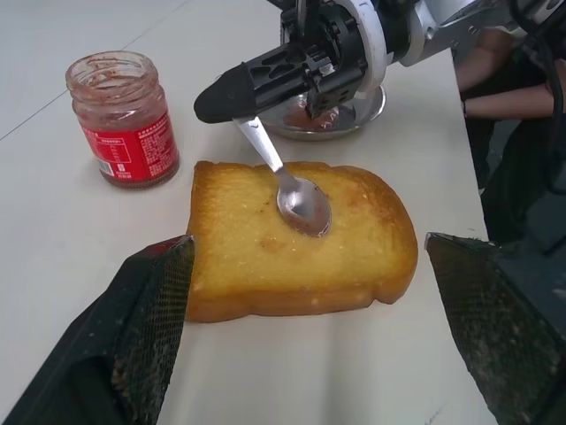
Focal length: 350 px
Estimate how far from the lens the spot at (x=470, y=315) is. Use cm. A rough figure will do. 8
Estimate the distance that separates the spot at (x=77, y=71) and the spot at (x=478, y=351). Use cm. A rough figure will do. 24
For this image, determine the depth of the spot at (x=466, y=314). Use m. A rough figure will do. 0.08
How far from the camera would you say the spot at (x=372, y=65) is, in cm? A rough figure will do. 21
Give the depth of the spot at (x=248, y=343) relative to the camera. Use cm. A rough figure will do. 18
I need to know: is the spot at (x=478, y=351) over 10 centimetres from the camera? nope
